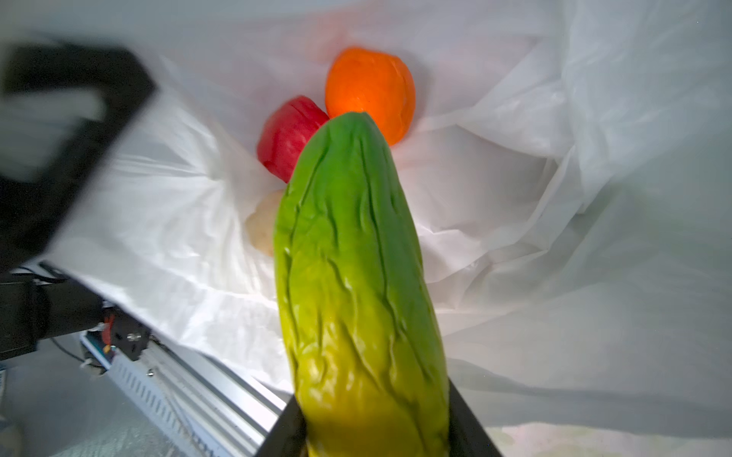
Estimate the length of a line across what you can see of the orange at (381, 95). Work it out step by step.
Physical size ≈ 6.8 cm
Edges: (329, 71), (414, 110)
Size in the image = sqrt((414 - 329)^2 + (110 - 71)^2) = 94 px
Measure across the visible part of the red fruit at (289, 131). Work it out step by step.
Physical size ≈ 6.1 cm
Edges: (266, 167), (310, 99)
Size in the image = sqrt((310 - 266)^2 + (167 - 99)^2) = 81 px
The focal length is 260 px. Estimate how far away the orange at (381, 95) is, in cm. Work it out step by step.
Distance from the camera = focal length * physical size / size in the image = 260 * 6.8 / 94 = 18.8 cm
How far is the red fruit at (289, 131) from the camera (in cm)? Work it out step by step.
Distance from the camera = focal length * physical size / size in the image = 260 * 6.1 / 81 = 19.6 cm
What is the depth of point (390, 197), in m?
0.076
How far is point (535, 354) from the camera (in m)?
0.198
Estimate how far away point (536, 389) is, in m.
0.197
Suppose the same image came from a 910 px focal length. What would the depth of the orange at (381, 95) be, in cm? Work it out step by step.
Distance from the camera = focal length * physical size / size in the image = 910 * 6.8 / 94 = 65.8 cm
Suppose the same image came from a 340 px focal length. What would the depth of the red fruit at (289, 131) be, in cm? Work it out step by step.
Distance from the camera = focal length * physical size / size in the image = 340 * 6.1 / 81 = 25.6 cm
